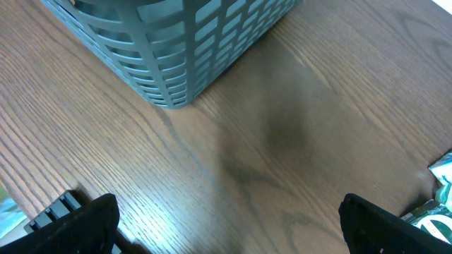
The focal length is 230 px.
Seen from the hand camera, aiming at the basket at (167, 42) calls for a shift up.
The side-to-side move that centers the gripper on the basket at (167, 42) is 41 millimeters left.
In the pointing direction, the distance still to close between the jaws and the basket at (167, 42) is 96 millimeters.
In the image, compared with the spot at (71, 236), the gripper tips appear higher.
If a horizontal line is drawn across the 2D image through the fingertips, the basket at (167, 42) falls above it.
